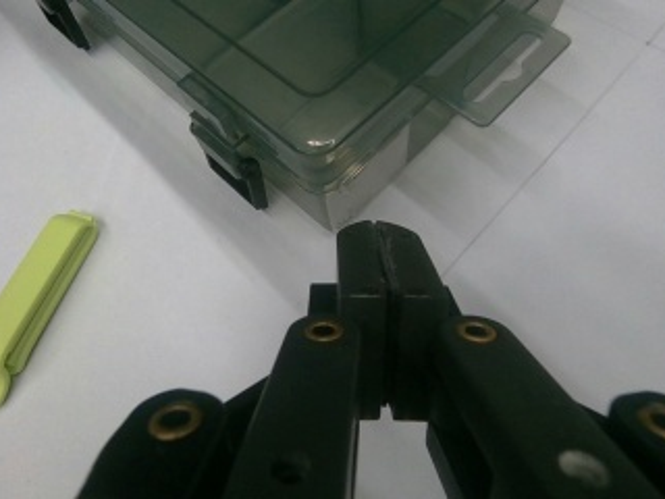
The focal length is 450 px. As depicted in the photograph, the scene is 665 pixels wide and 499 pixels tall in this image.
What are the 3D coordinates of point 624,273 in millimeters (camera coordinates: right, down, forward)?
(88, 7, 134)

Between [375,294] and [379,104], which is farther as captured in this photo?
[379,104]

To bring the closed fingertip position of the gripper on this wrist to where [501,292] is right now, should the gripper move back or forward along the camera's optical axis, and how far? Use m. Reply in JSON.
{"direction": "forward", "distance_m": 0.024}

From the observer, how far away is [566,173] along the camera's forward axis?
150 mm

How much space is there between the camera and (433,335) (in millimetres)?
75

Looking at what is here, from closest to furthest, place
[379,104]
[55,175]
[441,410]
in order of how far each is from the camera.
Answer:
1. [441,410]
2. [379,104]
3. [55,175]

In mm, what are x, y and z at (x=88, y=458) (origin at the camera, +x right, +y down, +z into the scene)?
(-71, 61, 131)

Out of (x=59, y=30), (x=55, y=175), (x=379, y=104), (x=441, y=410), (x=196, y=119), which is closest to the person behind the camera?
(x=441, y=410)

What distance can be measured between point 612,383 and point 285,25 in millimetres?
136

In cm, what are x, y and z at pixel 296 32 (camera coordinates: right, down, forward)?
(-1.0, -6.2, 12.8)

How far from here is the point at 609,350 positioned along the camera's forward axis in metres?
0.126

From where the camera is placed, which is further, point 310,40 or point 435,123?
point 435,123

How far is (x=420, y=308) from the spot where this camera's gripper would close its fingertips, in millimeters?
37

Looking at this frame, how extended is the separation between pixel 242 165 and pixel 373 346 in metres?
0.076

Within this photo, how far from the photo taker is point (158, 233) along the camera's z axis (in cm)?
15.8

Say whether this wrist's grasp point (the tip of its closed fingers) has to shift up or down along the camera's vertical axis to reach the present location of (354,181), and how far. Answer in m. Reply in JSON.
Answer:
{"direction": "up", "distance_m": 0.026}

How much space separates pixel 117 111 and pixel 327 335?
0.158 m

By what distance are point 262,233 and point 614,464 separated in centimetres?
12.2

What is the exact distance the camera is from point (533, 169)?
0.152 meters

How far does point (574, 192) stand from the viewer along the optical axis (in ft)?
0.482

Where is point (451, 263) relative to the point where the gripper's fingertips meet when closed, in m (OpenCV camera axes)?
(0.028, -0.002, 0.030)

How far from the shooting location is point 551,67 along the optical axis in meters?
0.168

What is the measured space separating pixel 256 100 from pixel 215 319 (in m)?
0.068

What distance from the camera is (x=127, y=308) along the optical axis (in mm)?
148

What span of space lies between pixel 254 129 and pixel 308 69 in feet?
0.070

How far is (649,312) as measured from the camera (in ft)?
0.423

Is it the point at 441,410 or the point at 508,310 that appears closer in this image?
the point at 441,410
